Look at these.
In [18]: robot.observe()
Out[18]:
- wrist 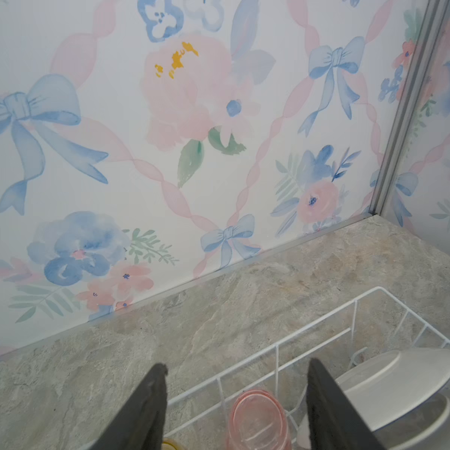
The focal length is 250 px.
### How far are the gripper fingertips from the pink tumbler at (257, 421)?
Approx. 22.2cm

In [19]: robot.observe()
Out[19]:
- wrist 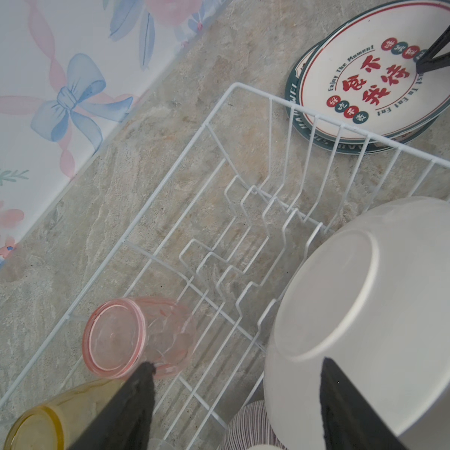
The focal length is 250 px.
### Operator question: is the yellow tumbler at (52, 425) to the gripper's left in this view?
Yes

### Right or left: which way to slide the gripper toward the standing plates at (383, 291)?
Right

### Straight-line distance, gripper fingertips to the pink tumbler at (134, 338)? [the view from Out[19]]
Approx. 15.4cm

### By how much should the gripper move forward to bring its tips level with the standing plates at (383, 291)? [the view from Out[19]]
Approx. 5.2cm

